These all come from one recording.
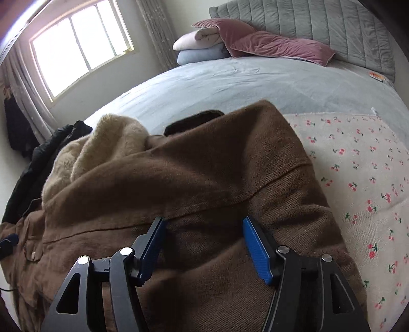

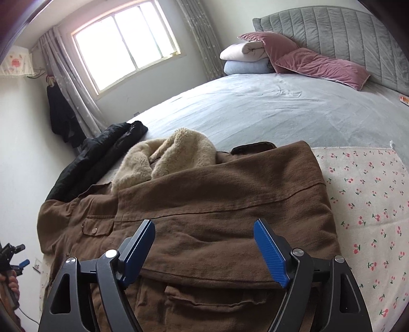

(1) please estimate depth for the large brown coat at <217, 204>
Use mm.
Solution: 215 millimeters
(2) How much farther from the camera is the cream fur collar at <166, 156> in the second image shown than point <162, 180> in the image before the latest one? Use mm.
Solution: 175 millimeters
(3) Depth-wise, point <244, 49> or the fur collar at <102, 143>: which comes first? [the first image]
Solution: the fur collar at <102, 143>
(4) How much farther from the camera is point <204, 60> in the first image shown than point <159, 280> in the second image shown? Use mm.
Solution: 848 millimeters
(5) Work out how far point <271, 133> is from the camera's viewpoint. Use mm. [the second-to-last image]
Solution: 129 millimeters
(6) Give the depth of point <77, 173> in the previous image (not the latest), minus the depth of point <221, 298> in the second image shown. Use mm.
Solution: 53 millimeters
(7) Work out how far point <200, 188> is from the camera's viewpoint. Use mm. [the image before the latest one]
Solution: 128 millimeters
